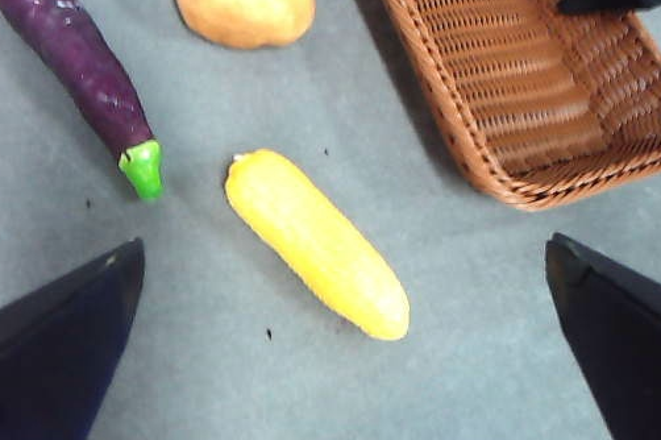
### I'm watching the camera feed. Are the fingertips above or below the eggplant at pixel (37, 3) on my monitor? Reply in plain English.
The fingertips appear below the eggplant at pixel (37, 3) in the image.

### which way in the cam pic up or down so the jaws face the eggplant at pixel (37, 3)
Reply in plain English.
It has to go up to point at the eggplant.

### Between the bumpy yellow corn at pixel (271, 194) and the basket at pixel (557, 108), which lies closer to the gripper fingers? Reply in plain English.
Go with the bumpy yellow corn.

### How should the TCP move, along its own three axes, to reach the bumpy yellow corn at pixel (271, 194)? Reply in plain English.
In gripper coordinates, the offset from the fingertips to the bumpy yellow corn at pixel (271, 194) is 0.041 metres left, 0.073 metres down and 0.181 metres forward.

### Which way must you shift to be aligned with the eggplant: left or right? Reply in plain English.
Left, no doubt.

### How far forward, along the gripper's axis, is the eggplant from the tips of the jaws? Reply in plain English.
0.234 metres.

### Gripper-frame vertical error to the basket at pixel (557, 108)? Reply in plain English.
The TCP, moving up or down in the gripper's frame to center on the basket at pixel (557, 108), needs to go 0.072 metres down.

